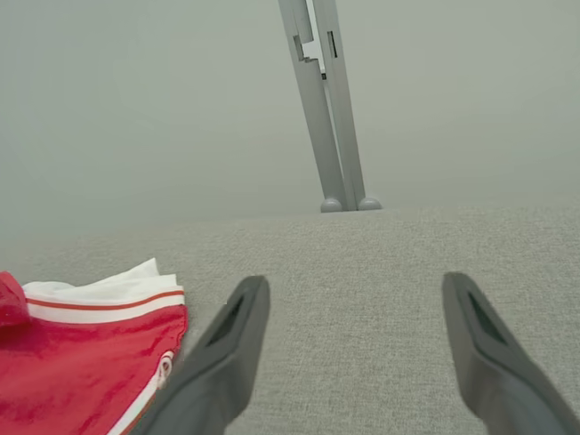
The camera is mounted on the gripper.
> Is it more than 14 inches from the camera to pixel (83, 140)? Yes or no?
yes
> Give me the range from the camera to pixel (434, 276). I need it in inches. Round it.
12 inches
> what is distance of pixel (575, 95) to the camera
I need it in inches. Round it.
22 inches
